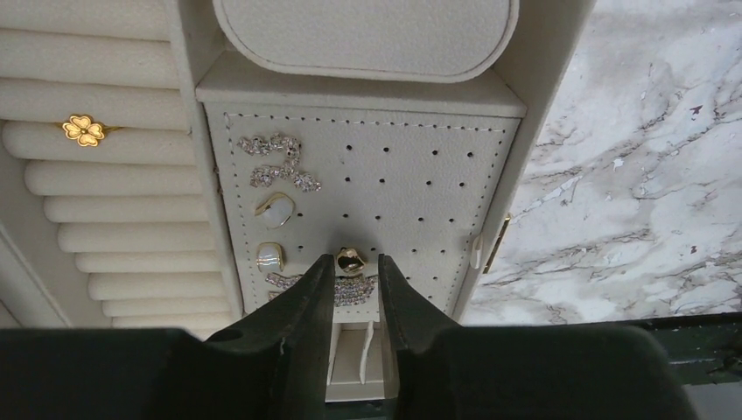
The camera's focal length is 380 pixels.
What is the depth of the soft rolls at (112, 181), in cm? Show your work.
Real size ≈ 1.1 cm
Opposite edges: (112, 164), (112, 195)
Size in pixels = 195 - 164 = 31 px
Distance from the camera = focal length * real size / size in pixels = 380 * 1.1 / 31 = 13.5 cm
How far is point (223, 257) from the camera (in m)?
0.145
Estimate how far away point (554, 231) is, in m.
0.266
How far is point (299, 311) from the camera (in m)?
0.088
